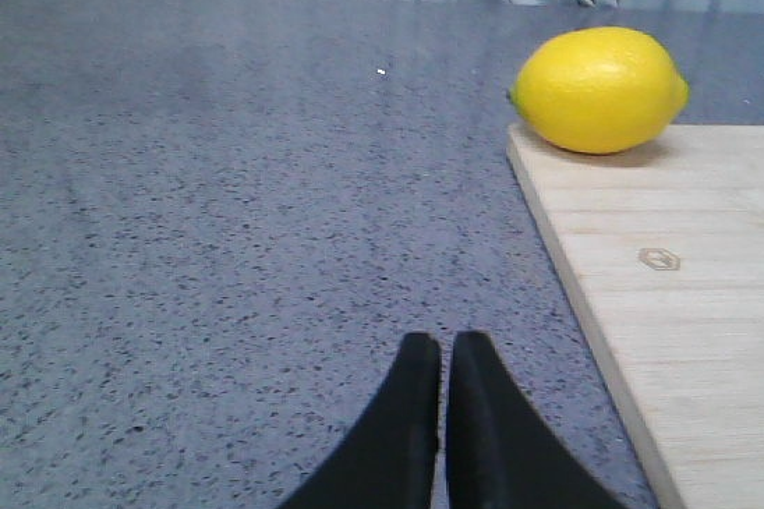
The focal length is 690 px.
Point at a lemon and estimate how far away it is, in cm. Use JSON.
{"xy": [600, 89], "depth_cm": 34.2}
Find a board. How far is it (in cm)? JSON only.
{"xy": [720, 253], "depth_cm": 30.6}
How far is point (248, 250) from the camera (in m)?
0.313
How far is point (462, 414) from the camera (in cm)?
9.5
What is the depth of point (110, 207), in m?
0.337
